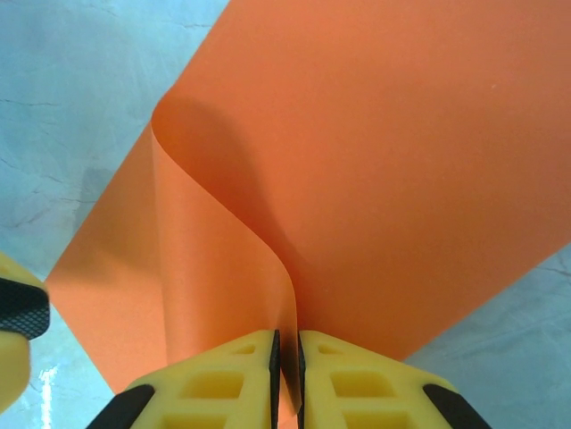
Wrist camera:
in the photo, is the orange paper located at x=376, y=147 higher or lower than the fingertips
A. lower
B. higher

B.

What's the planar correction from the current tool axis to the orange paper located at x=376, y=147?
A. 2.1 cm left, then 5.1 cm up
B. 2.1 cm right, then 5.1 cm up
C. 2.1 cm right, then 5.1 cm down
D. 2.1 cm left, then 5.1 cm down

B.

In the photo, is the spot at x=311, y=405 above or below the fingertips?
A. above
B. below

B.

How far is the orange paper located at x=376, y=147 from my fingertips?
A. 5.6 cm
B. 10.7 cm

A.

